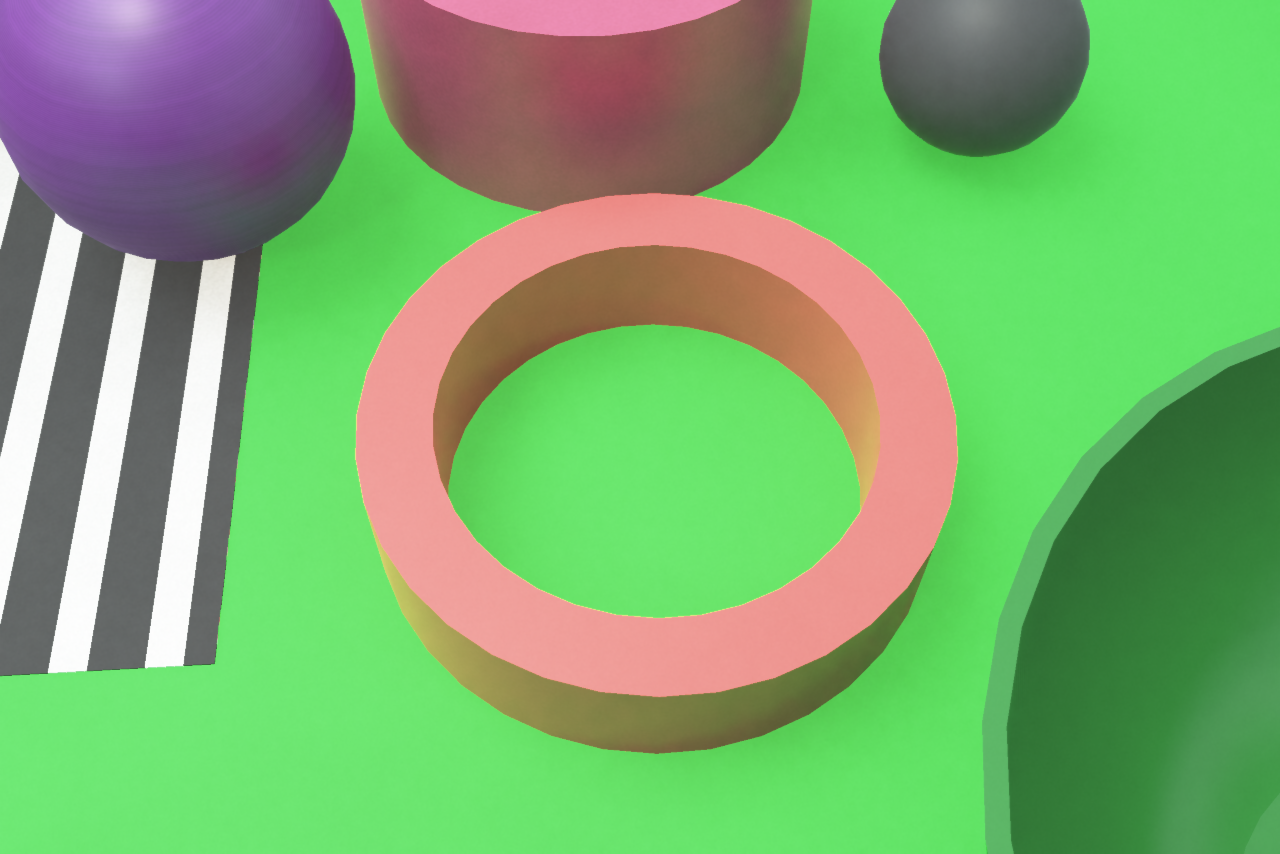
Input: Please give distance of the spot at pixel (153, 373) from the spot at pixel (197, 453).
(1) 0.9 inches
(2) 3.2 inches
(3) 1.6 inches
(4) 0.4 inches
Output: (1) 0.9 inches
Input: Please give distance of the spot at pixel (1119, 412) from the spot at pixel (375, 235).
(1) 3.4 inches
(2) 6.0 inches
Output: (2) 6.0 inches
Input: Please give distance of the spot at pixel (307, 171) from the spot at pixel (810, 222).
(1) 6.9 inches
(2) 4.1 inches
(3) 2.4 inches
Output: (2) 4.1 inches
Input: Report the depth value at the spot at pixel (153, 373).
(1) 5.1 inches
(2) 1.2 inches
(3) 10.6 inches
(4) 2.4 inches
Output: (3) 10.6 inches
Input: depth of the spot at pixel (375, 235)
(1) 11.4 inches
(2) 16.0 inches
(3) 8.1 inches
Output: (1) 11.4 inches
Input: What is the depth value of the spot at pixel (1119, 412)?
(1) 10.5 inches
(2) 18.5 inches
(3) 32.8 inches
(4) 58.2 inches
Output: (1) 10.5 inches
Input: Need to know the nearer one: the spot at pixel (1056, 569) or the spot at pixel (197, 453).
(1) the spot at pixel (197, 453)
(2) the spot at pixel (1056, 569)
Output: (2) the spot at pixel (1056, 569)
